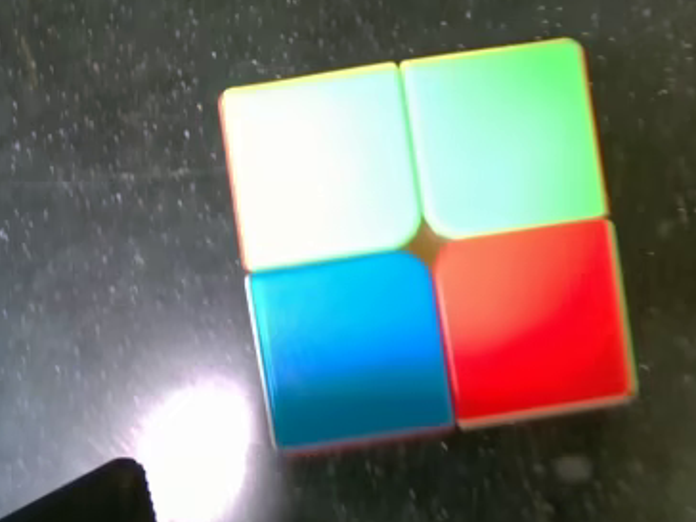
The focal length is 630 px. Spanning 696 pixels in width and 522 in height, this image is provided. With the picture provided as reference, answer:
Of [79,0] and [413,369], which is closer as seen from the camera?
[413,369]

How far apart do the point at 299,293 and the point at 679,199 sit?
0.286 ft

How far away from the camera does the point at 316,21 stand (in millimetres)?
136

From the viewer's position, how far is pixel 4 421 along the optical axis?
0.14 metres

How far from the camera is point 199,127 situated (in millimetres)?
139

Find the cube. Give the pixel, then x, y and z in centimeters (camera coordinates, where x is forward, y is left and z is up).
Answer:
(425, 249), at (8.1, -1.0, 0.1)

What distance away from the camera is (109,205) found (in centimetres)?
14.1

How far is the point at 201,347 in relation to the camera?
5.39 inches

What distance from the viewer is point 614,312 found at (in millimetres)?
77

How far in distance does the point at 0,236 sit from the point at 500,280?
0.370 ft

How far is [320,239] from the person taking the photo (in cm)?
8.3

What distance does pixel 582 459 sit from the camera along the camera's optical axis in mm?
124

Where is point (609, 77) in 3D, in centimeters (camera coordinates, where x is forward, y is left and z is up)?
(12.6, -5.5, 3.9)

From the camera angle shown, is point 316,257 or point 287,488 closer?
point 316,257

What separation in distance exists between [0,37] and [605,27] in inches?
5.02

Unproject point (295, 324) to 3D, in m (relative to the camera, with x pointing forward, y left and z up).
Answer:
(0.082, 0.006, -0.008)

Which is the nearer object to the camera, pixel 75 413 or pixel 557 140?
pixel 557 140

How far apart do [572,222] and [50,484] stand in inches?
4.82
